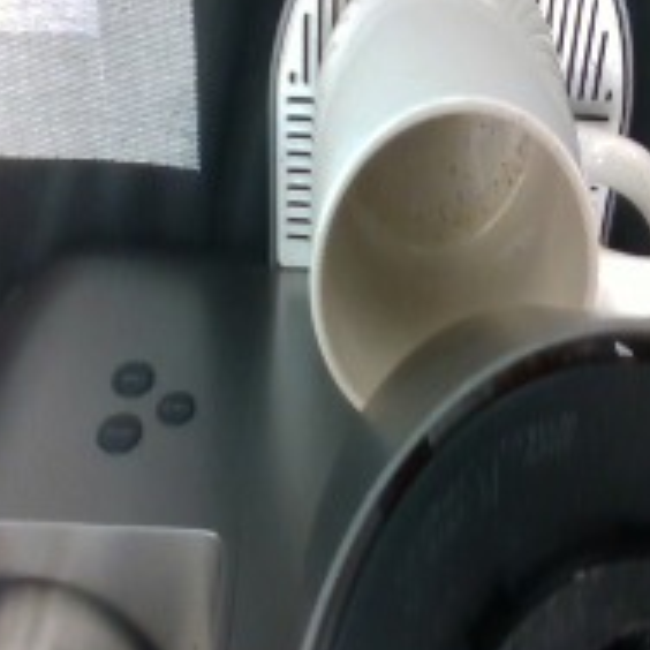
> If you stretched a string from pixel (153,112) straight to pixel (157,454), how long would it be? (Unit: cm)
It's about 11.7 centimetres.
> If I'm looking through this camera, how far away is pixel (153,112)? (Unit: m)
Close to 0.382 metres.
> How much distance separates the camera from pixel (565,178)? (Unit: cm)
28.7 centimetres or so.
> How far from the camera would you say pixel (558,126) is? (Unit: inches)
About 10.5 inches.
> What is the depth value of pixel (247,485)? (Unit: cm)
Roughly 30.8 centimetres.
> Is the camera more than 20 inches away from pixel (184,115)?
Nope
